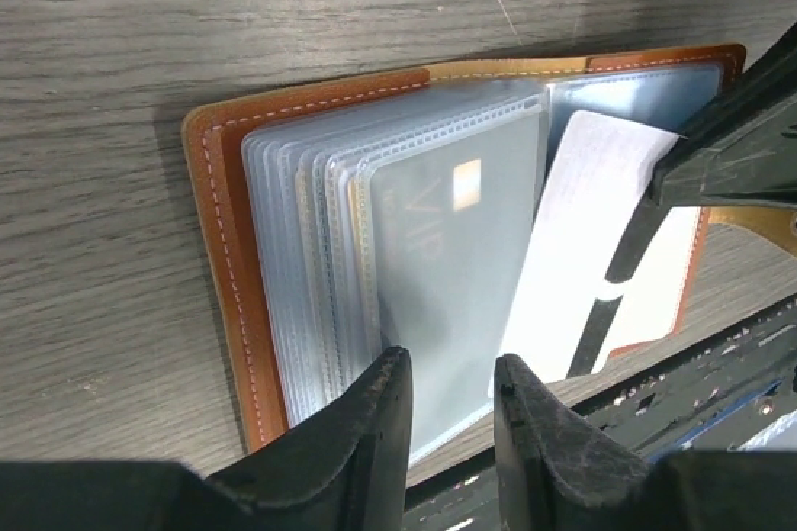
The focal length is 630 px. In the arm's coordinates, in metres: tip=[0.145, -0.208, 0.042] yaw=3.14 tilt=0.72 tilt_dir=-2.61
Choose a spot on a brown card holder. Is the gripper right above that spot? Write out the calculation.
Brown card holder: pixel (217, 125)
Spot straight below the gripper: (430, 346)
Error right in the image ≈ -0.036 m
Error up in the image ≈ 0.057 m
Image right, in the arm's axes = (cos(yaw), sin(yaw)) = (cos(3.14), sin(3.14)) = (-1.000, 0.002)
Image up, in the arm's axes = (-sin(yaw), cos(yaw)) = (-0.002, -1.000)
Move = error right × image right + error up × image up = -0.036 × (-1.000, 0.002) + 0.057 × (-0.002, -1.000) = (0.036, -0.057) m
Goal = tip + move = (0.145, -0.208) + (0.036, -0.057) = (0.181, -0.265) m
Distance to move = √(0.036² + (-0.057)²) = 0.067 m
Lined up (within 0.02 m)? 0.067 ≥ 0.02, so no
